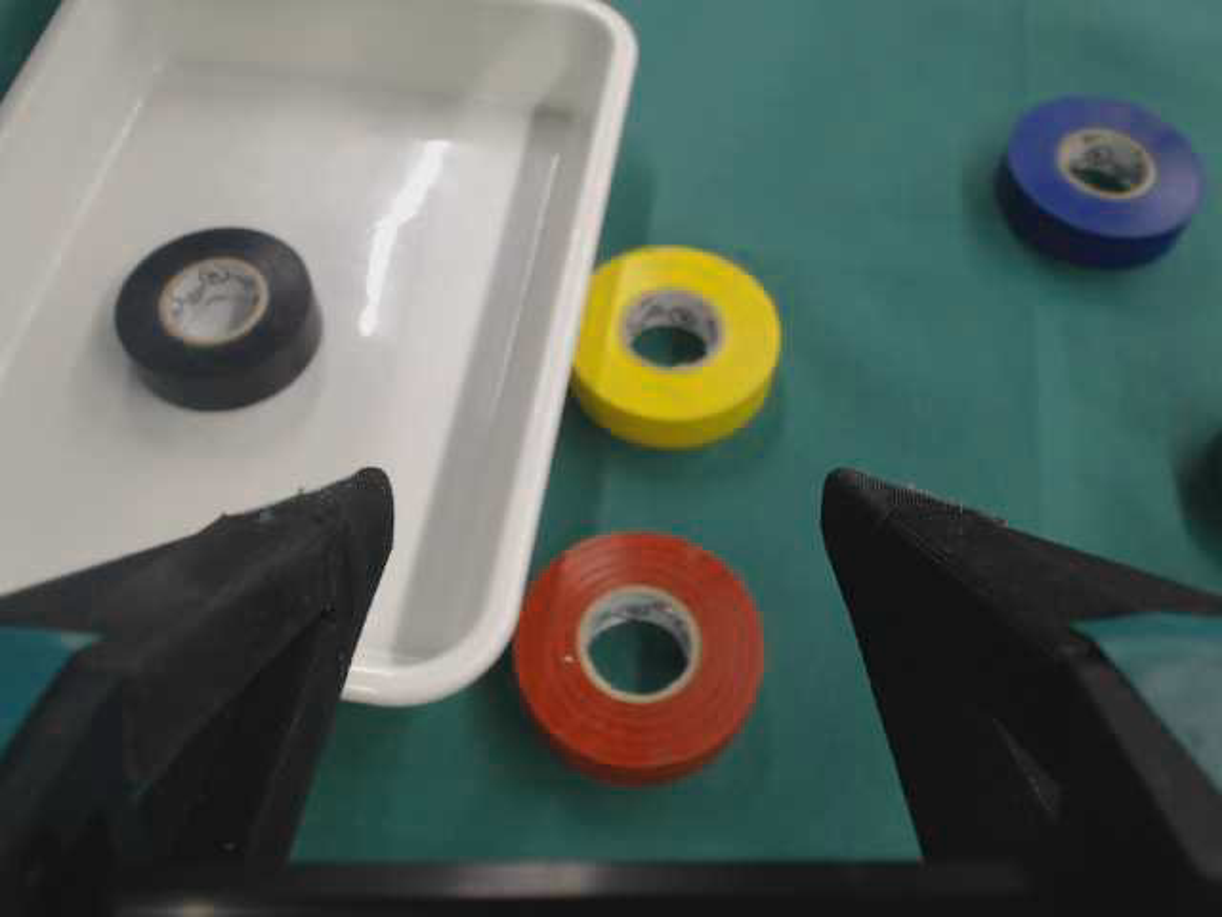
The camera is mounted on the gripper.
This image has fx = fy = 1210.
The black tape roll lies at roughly 42.3 centimeters from the camera.
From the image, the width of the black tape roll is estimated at 6.4 centimeters.
